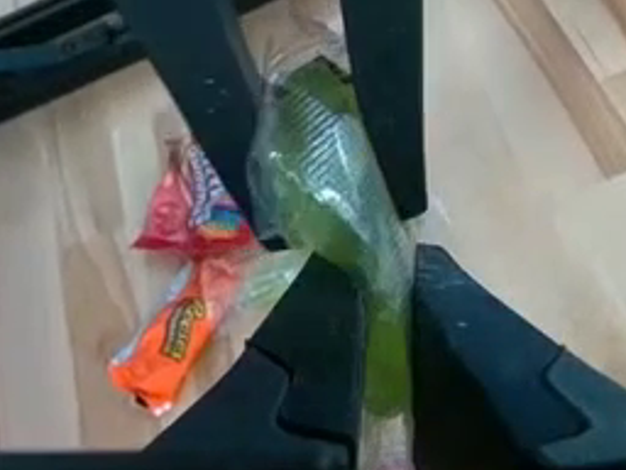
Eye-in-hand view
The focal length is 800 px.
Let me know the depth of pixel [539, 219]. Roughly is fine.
15 inches

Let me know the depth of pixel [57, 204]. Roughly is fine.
19 inches

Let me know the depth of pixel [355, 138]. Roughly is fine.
4 inches

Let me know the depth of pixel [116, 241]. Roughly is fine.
18 inches

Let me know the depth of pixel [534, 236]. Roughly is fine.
15 inches

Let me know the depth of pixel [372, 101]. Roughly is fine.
4 inches

